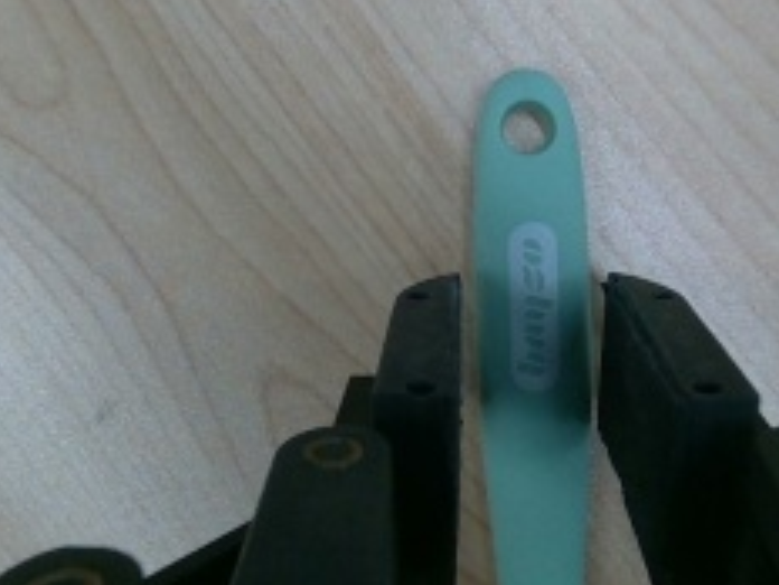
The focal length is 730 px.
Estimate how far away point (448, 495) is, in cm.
7.5
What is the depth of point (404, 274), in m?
0.11
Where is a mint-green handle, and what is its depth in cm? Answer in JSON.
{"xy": [528, 206], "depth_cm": 9.1}
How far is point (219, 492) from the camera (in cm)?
11.8
